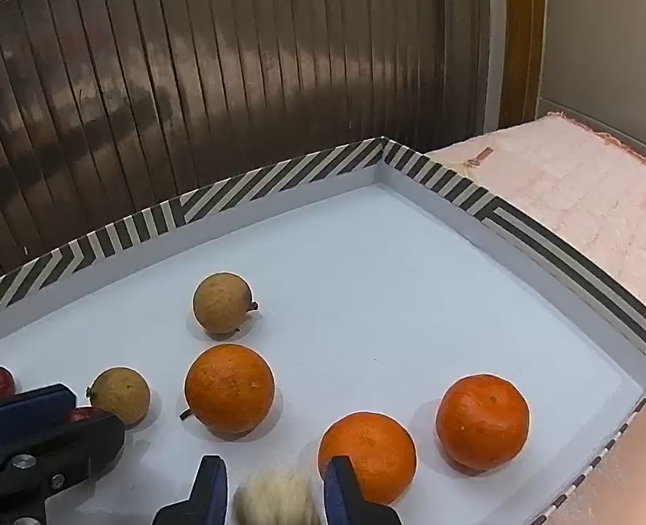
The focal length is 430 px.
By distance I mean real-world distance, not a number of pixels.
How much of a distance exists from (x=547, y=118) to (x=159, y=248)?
50.8cm

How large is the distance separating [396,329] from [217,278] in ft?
0.28

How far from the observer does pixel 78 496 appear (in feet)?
0.41

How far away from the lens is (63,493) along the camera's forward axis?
0.410ft

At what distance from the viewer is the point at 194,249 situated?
247 millimetres

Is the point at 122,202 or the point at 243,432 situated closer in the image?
the point at 243,432

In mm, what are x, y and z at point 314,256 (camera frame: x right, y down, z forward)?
(-5, -3, 238)

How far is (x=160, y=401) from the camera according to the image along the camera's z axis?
16.2 cm

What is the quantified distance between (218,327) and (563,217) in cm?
26.0

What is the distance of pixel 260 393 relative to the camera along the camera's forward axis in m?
0.14

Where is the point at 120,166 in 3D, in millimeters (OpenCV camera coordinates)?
(-167, -89, 335)

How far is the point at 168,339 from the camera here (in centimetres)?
19.0

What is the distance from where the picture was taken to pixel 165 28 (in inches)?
12.03

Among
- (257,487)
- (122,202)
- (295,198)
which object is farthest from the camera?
(122,202)

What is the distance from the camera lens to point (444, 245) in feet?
0.81

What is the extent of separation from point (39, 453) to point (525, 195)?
1.123 feet

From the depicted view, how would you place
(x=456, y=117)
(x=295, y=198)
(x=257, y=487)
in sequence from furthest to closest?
(x=456, y=117) → (x=295, y=198) → (x=257, y=487)

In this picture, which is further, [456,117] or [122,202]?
[456,117]

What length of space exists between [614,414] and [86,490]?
0.23 metres

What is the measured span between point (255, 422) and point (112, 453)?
0.05m

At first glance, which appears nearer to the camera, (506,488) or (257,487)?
(257,487)

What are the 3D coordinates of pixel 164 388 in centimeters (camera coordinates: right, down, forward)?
(-6.7, 5.2, 16.8)

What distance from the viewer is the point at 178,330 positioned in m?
0.20
